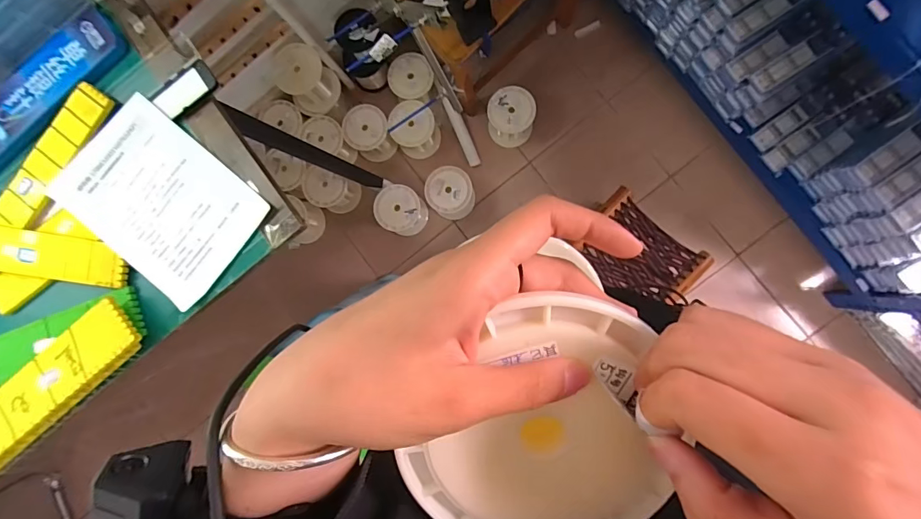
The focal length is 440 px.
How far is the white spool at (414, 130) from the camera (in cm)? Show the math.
Edges: (414, 100), (414, 159)
Real span: about 17.7 cm
Span in the image = 159 - 100 = 59 px
Distance = focal length * real span / span in the image = 440 * 17.7 / 59 = 132.0 cm
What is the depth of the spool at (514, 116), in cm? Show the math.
Edges: (511, 85), (511, 148)
Real span: about 18.5 cm
Span in the image = 148 - 85 = 63 px
Distance = focal length * real span / span in the image = 440 * 18.5 / 63 = 129.2 cm
